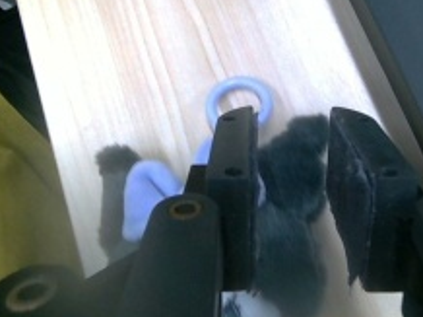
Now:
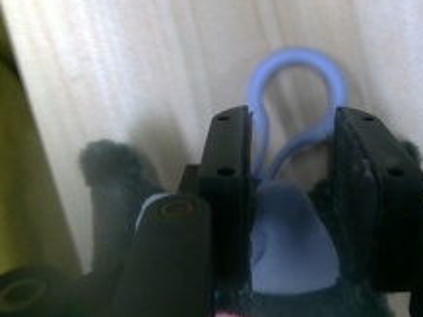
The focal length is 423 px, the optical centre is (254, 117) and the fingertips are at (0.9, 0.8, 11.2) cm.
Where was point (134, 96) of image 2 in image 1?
[126, 121]
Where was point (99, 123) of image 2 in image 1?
[101, 142]
